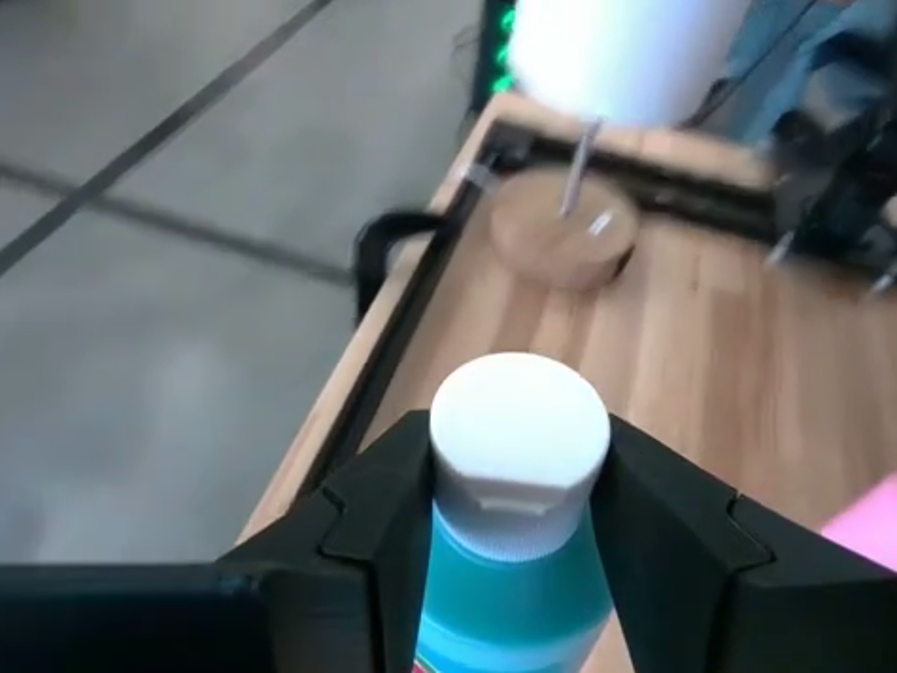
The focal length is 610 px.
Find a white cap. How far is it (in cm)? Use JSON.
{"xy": [520, 418], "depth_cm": 9.4}
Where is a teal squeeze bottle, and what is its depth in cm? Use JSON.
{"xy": [516, 611], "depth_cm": 10.0}
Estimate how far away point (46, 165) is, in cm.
193.3
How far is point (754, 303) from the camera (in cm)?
57.9
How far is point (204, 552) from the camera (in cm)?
120.1
